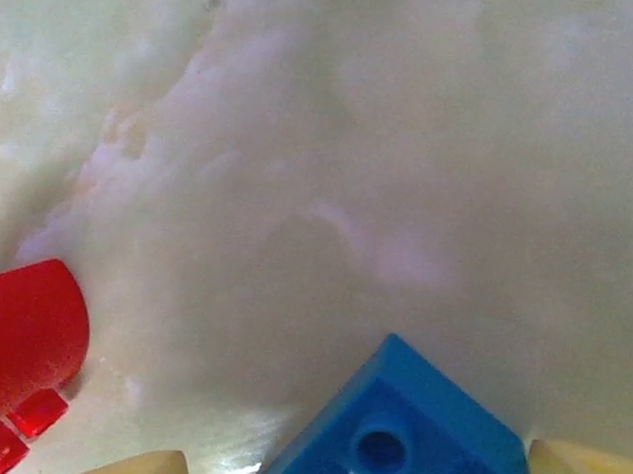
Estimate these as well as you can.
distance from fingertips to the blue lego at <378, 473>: 12 mm.
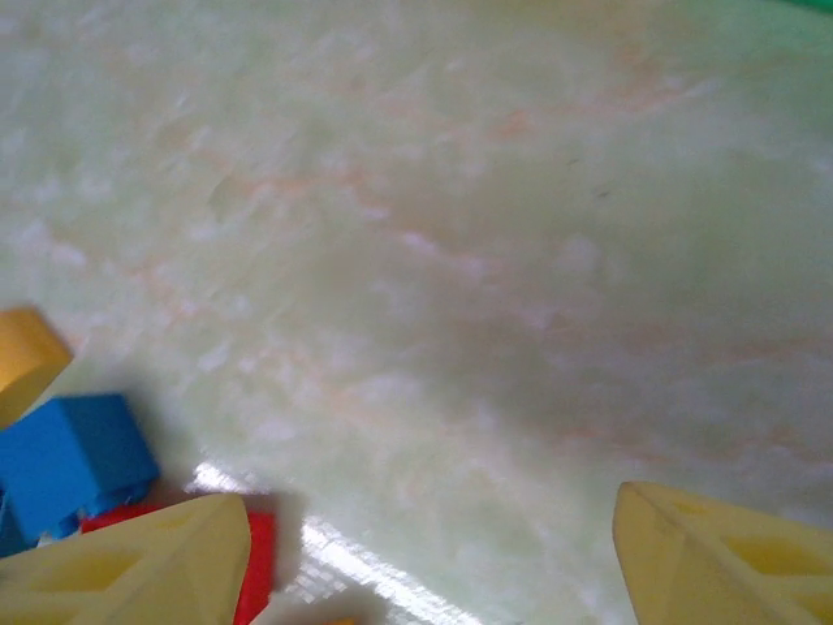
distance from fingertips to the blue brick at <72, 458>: 145 mm.
